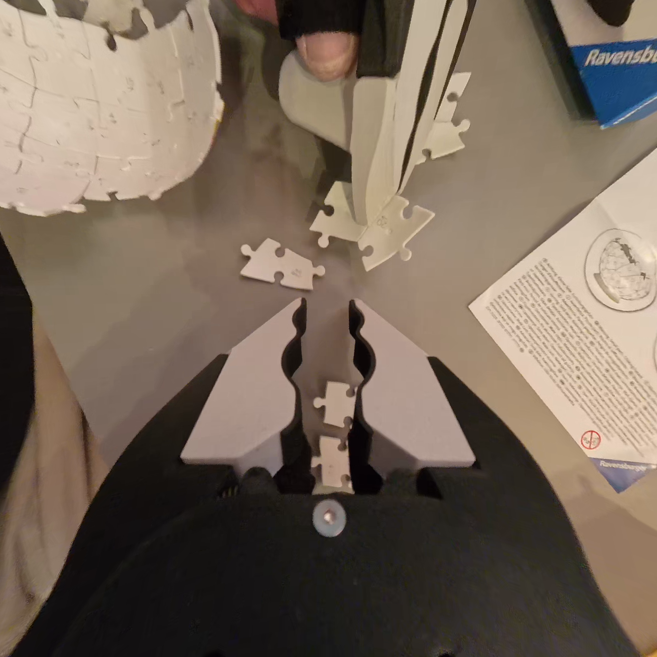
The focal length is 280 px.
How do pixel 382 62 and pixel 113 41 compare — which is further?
pixel 113 41

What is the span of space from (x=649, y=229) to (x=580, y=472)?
0.16 m

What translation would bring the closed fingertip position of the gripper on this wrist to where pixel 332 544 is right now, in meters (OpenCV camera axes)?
(0.000, 0.051, -0.106)

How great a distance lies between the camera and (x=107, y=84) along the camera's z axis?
0.14 metres

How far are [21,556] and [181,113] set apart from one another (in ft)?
0.91

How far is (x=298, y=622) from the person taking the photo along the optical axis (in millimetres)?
39

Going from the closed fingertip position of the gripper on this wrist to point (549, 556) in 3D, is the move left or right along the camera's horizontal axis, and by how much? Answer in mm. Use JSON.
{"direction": "right", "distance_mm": 38}

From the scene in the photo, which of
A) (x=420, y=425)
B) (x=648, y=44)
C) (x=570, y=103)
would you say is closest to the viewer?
(x=420, y=425)

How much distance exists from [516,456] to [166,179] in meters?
0.18

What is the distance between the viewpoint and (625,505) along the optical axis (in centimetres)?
17.0

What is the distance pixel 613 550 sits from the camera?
170 mm

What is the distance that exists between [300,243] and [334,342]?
0.199ft

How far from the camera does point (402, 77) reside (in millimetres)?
91

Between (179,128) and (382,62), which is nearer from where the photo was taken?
(382,62)

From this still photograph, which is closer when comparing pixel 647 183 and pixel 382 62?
pixel 382 62

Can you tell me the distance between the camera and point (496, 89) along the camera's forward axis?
16.5 centimetres

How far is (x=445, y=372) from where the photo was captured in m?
0.09

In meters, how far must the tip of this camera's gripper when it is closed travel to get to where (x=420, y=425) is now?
0.09

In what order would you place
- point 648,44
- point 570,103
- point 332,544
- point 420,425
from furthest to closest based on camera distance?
point 570,103
point 648,44
point 420,425
point 332,544

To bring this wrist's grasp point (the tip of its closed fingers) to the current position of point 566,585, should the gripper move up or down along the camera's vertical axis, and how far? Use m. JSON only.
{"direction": "down", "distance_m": 0.057}

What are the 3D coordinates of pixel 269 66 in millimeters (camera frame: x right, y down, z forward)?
(-34, -149, 157)

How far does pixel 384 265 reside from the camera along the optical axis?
0.16 meters

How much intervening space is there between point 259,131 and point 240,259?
2.90 inches

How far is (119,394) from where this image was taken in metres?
0.15

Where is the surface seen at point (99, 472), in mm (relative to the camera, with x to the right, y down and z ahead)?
(-154, 97, 185)

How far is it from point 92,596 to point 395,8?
0.487 ft

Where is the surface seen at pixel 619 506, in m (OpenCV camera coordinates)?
(0.180, 0.110, 0.170)
